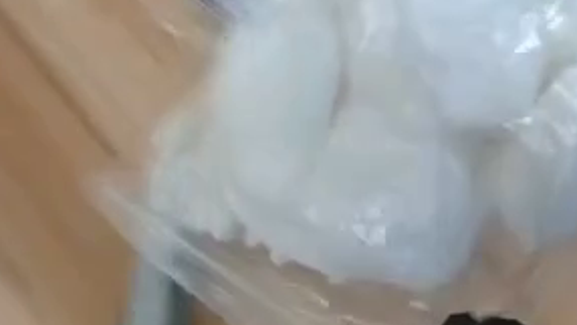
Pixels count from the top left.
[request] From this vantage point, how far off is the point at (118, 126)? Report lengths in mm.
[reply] 167 mm.
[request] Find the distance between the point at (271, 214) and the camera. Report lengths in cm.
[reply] 14.8 cm.
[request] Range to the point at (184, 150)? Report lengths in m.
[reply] 0.161 m.
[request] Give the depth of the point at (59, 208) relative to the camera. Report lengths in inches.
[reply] 6.6 in.
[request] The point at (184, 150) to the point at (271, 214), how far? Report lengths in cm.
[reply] 2.8 cm.
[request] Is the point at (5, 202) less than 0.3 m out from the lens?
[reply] Yes.
